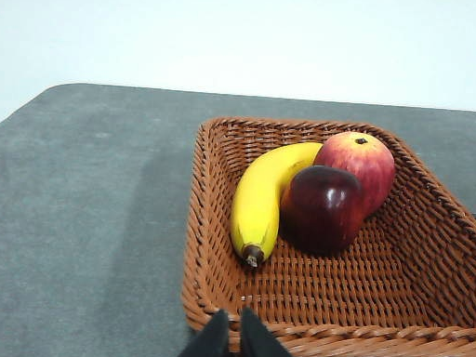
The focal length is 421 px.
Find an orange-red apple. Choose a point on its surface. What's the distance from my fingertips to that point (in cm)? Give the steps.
Where the fingertips would meet: pixel (238, 320), depth: about 12.3 cm
Orange-red apple: pixel (360, 164), depth: about 33.9 cm
Ahead = object depth - fingertip depth = 33.9 - 12.3 = 21.6 cm
Right of the fingertips: about 10.0 cm
Down from the fingertips: about -7.4 cm
Distance = sqrt(ahead^2 + right^2 + down^2) = sqrt(21.6^2 + 10.0^2 + (-7.4)^2) = 24.9 cm
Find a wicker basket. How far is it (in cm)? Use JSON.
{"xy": [210, 230], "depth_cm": 26.7}
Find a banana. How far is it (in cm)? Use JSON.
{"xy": [260, 195], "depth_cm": 32.6}
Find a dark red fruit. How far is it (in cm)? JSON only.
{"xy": [323, 208], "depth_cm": 30.4}
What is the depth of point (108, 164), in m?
0.460
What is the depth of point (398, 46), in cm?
67.2
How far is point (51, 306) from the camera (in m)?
0.281
